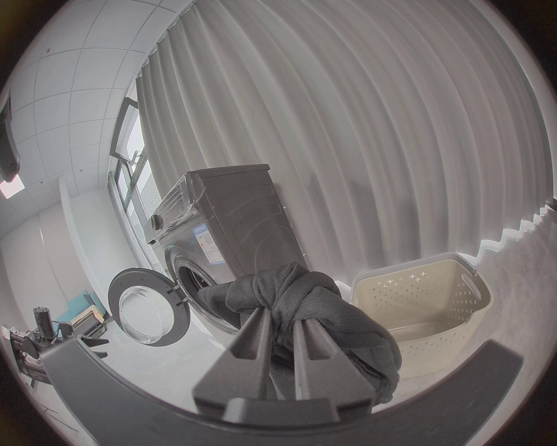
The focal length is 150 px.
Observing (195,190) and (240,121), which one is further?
(240,121)

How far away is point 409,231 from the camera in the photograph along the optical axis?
0.606 metres

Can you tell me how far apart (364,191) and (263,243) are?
0.539 m

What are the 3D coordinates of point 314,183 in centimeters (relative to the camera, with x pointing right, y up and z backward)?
(18.0, 19.3, -73.0)

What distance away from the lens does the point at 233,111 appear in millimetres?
772

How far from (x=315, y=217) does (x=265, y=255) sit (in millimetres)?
467

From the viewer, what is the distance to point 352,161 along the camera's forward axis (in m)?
0.638

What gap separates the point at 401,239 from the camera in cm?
64.5

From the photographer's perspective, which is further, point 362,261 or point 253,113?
point 362,261

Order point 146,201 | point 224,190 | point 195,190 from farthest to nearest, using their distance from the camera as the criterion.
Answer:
point 146,201
point 224,190
point 195,190

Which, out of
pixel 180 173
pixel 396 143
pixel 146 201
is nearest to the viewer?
pixel 396 143

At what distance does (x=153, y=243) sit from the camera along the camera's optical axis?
567 mm

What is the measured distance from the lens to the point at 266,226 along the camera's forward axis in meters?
0.524

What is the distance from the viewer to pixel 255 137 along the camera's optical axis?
72.6cm

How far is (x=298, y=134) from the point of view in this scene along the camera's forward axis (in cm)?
64.7

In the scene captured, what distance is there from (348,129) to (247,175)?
0.487 metres

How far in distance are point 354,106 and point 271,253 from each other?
71.7 centimetres

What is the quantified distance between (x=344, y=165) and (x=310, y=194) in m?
0.231

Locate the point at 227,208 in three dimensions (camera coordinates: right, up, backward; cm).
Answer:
(-13.8, 3.7, -39.1)

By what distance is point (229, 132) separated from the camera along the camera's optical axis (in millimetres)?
790

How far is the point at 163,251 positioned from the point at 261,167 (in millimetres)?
546

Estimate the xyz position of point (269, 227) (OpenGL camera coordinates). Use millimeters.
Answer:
(-33, -17, -535)

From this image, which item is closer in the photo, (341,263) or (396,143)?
(396,143)
